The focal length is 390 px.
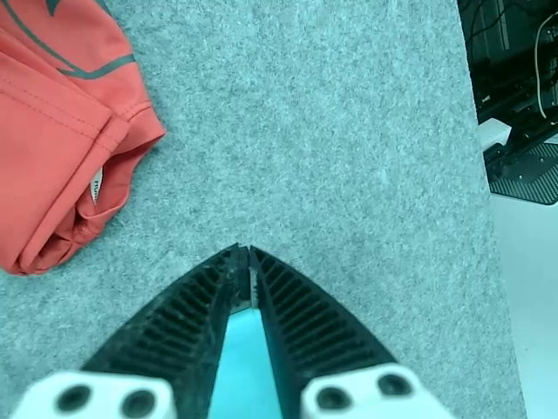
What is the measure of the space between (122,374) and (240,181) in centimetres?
20.0

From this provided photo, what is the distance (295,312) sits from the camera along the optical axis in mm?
104

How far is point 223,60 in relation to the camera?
253 millimetres

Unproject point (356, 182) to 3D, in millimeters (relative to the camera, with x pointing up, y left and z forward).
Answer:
(18, -65, 312)

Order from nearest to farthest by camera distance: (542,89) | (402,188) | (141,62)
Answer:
(141,62) < (402,188) < (542,89)

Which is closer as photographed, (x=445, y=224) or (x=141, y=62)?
(x=141, y=62)

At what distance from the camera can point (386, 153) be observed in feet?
1.043

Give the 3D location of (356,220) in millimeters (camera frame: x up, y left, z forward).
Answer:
(-13, -66, 320)

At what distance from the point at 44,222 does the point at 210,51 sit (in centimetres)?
13.8

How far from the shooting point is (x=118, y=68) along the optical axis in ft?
0.706

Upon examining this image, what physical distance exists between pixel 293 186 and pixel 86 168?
0.463ft

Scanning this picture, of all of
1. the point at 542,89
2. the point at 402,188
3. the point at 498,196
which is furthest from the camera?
the point at 542,89

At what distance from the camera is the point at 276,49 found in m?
0.265

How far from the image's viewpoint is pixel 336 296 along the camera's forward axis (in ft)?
1.075

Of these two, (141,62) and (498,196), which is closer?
(141,62)

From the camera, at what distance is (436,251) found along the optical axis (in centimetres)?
36.1

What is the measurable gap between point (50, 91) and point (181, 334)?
0.158 m

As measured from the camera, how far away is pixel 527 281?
893mm

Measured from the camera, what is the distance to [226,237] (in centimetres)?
27.8

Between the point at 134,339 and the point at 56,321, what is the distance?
0.622 feet

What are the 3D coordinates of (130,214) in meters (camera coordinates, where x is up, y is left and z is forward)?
(-0.006, 0.090, 0.249)

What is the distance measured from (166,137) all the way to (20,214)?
91 mm

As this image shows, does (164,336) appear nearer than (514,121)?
Yes
